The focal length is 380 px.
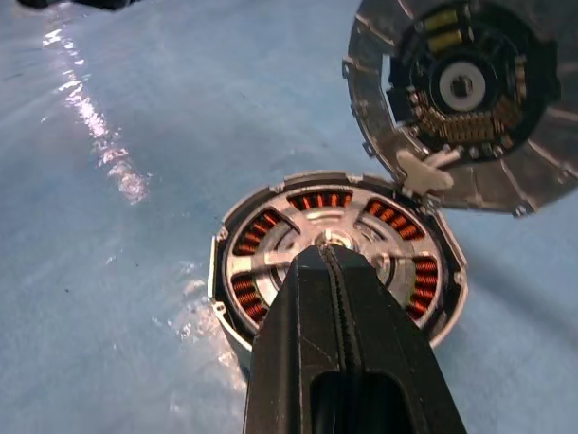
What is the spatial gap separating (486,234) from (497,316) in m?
0.045

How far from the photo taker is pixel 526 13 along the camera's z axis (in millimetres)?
107

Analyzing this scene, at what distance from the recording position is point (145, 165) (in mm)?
245

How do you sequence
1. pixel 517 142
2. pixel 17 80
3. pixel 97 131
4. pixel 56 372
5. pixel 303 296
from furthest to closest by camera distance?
pixel 17 80 → pixel 97 131 → pixel 56 372 → pixel 517 142 → pixel 303 296

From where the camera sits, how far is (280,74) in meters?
0.314

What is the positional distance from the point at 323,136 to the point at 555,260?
0.147 metres

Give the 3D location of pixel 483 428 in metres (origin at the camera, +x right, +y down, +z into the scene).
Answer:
(0.068, 0.074, 0.130)

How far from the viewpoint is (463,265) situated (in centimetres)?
13.8

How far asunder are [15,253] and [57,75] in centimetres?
23.0

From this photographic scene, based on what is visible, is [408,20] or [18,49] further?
[18,49]

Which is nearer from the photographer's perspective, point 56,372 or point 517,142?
point 517,142

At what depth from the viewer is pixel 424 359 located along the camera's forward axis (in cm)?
6.5

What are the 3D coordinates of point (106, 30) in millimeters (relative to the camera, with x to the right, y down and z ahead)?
(-209, -214, 418)

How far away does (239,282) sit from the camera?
5.54 inches

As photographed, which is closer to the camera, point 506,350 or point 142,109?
point 506,350

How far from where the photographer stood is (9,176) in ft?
0.819

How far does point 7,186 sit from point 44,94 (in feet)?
0.418

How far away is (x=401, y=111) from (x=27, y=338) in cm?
19.2

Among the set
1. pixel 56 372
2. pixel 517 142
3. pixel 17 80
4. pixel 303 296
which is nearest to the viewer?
pixel 303 296

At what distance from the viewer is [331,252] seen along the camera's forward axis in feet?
0.300

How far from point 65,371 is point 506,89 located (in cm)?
19.9

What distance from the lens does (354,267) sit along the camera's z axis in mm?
85

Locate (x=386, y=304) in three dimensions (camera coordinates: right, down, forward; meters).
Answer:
(0.019, 0.017, 0.075)
